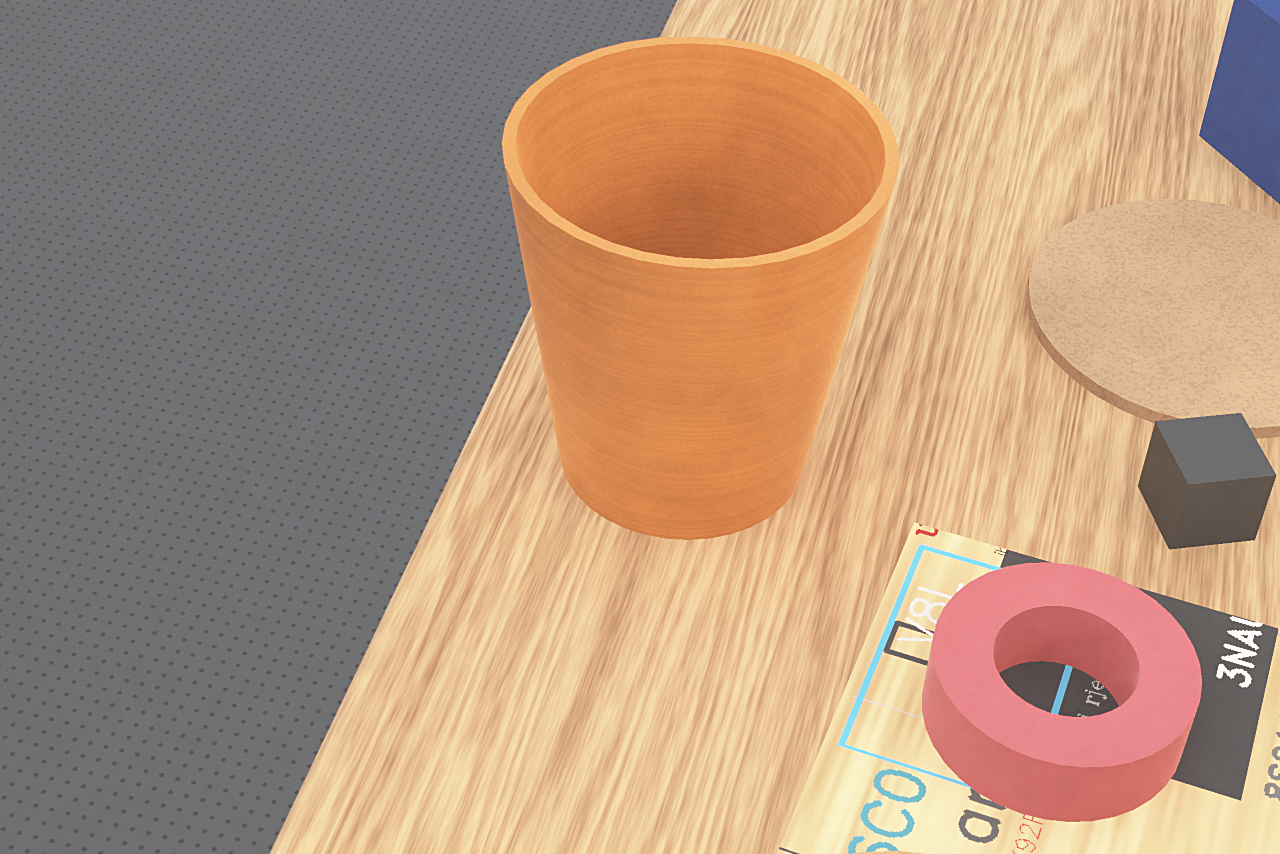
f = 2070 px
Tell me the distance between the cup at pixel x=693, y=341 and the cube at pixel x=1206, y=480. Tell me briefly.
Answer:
Straight line: 13.5 cm.
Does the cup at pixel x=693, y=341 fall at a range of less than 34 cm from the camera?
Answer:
no
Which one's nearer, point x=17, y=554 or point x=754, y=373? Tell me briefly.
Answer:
Point x=754, y=373, it seems.
